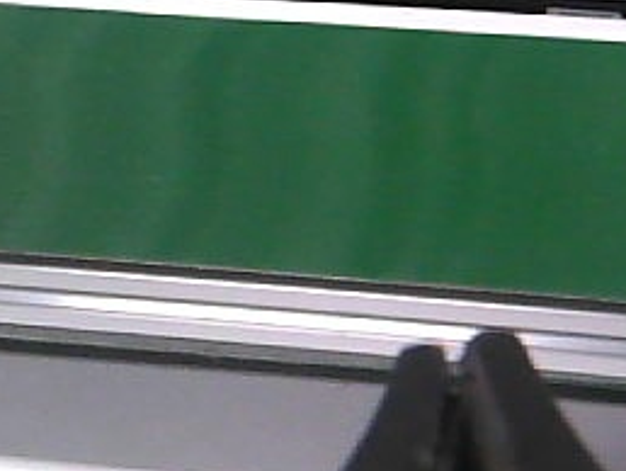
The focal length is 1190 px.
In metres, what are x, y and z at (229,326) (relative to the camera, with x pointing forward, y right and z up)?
(0.322, -0.022, -0.023)

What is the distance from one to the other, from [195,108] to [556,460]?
0.312 metres

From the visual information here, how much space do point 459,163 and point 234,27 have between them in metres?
0.124

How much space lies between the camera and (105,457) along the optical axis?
0.369 m

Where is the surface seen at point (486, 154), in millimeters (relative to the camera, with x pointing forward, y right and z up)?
(358, 52, 24)

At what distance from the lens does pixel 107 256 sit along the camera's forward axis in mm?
326

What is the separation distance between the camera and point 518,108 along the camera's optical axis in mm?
380

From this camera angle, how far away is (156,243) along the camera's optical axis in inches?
12.99

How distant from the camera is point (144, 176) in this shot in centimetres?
35.8

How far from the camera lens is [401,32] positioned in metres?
0.427

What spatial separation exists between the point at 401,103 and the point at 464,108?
0.81 inches

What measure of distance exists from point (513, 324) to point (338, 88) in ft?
0.409

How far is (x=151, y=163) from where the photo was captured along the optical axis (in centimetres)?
36.4

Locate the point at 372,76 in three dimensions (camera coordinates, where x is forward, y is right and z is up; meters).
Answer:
(0.402, 0.020, 0.054)

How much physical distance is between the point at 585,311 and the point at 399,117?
107 mm

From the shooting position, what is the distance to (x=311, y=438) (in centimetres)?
36.9

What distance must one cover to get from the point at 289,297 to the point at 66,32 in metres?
0.175

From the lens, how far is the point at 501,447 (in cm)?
9.1
